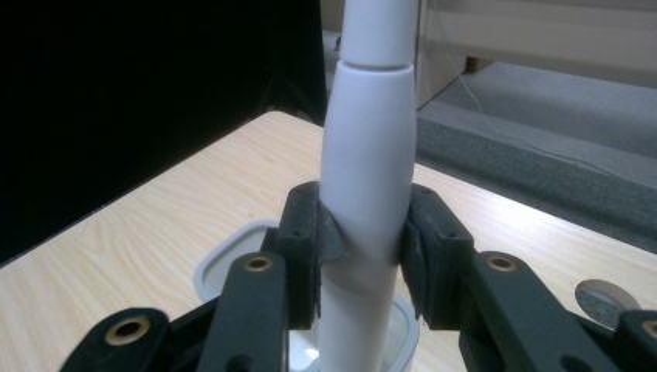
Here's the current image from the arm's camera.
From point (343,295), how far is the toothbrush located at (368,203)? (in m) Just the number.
0.03
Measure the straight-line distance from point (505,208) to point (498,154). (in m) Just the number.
1.24
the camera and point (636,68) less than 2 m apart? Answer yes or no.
yes
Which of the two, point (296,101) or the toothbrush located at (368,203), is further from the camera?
point (296,101)
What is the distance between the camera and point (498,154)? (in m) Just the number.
1.50
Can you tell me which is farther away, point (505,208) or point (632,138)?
point (632,138)
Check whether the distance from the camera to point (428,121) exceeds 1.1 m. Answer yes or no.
yes
